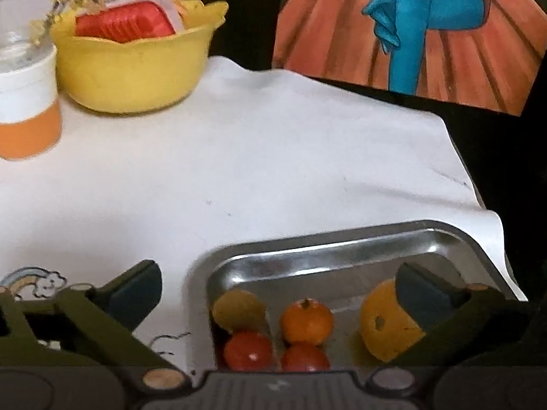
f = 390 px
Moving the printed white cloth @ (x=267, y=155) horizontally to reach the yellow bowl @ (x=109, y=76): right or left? left
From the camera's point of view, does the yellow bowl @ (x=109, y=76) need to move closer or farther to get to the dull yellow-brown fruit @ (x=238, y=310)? closer
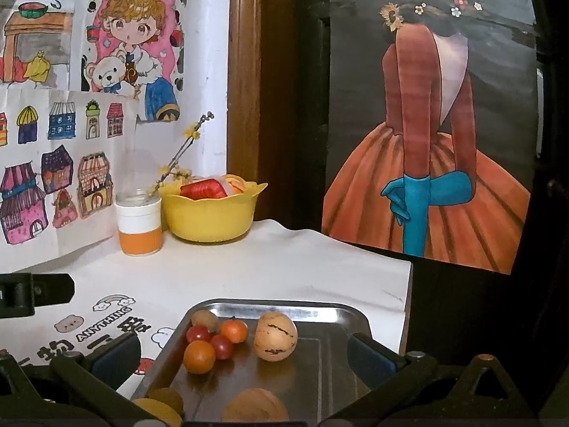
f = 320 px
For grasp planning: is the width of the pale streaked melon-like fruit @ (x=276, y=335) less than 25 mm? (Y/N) N
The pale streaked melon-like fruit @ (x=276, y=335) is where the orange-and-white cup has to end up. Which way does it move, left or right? right
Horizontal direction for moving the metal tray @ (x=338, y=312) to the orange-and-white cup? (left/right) left
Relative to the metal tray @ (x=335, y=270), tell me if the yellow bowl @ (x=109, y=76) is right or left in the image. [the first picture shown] left
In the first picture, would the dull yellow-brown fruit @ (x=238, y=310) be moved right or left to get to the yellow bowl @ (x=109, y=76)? left
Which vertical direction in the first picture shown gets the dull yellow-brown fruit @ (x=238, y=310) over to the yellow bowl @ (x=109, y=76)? up
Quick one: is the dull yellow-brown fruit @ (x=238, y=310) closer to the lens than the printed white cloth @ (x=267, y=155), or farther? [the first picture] closer
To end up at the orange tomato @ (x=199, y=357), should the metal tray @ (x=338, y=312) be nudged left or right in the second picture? left
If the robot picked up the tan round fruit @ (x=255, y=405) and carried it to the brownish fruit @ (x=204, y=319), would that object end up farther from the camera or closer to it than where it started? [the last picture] farther
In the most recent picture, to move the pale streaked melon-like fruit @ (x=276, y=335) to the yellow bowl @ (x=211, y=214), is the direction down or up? up
